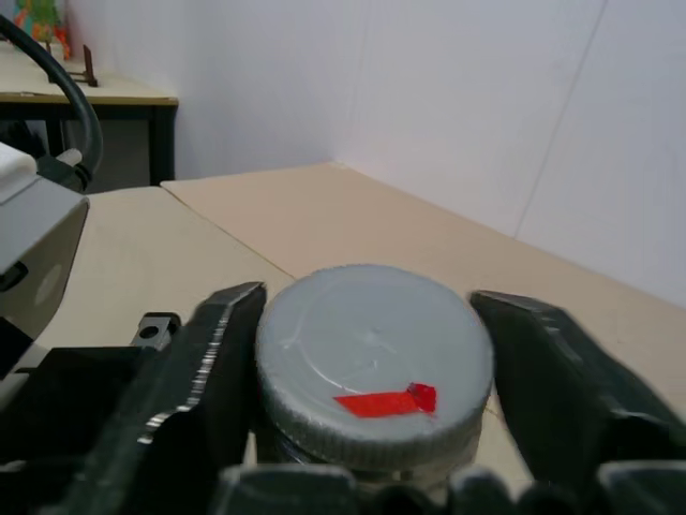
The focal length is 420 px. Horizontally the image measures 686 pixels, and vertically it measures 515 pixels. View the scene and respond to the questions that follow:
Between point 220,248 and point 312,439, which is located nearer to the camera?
point 312,439

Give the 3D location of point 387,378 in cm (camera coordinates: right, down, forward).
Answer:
(0.9, 2.1, 7.1)

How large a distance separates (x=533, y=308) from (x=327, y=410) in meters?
0.043

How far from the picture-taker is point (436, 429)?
0.210ft

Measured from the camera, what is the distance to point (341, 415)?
0.211 feet

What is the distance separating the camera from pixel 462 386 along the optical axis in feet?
0.233

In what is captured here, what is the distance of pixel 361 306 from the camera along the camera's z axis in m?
0.085

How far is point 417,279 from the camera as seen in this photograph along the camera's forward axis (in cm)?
9.4

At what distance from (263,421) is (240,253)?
1.444ft

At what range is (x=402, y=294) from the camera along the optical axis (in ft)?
0.292

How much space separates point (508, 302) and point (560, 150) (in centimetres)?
68.1

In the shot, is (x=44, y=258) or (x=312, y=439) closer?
(x=312, y=439)

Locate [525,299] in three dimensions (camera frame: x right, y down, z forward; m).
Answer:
(0.038, 0.009, 0.084)

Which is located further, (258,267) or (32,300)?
(258,267)

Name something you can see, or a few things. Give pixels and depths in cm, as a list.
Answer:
- lid (374, 348): 7.6 cm

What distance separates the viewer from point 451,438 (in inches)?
2.57

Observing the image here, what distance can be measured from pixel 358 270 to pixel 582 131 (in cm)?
68.3

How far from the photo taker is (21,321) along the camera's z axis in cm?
10.8
